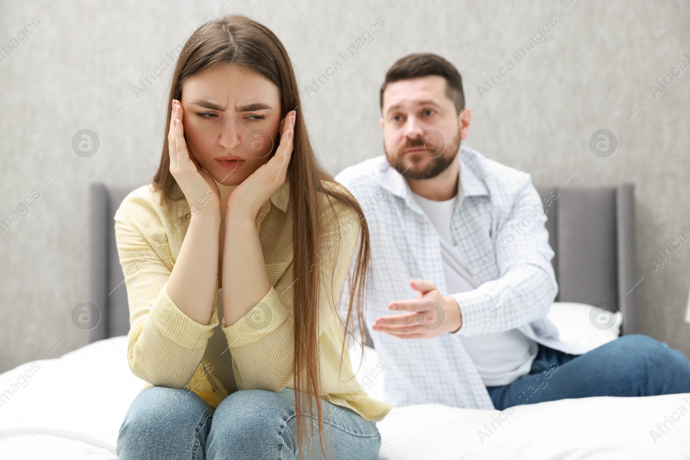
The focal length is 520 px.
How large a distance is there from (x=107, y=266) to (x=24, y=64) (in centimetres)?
89

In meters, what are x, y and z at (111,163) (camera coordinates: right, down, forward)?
(-0.97, -0.28, 2.17)

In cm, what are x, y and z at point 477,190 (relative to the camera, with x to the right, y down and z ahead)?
(36, -11, 143)

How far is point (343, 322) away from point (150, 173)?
1329 millimetres

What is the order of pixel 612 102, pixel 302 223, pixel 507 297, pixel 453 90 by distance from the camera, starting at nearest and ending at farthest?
pixel 302 223
pixel 507 297
pixel 453 90
pixel 612 102

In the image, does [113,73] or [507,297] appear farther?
[113,73]

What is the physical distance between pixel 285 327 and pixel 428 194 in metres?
0.74

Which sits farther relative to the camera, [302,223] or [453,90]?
[453,90]

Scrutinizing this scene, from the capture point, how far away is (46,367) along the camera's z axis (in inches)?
57.0

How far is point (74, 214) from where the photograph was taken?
2.17 metres

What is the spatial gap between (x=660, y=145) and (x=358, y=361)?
1.52 metres

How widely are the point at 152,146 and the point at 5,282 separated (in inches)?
32.5

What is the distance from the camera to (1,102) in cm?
213

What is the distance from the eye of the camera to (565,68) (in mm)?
2109

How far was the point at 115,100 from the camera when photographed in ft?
7.09

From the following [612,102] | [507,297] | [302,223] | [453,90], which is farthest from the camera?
[612,102]

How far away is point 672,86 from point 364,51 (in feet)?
4.06

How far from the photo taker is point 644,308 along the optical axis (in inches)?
83.0

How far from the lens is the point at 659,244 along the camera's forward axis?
6.89ft

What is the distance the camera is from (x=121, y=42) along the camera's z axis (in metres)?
2.15

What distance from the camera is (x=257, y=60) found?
2.95 ft

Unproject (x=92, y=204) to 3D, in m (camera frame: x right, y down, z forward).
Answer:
(-0.99, -0.10, 2.06)
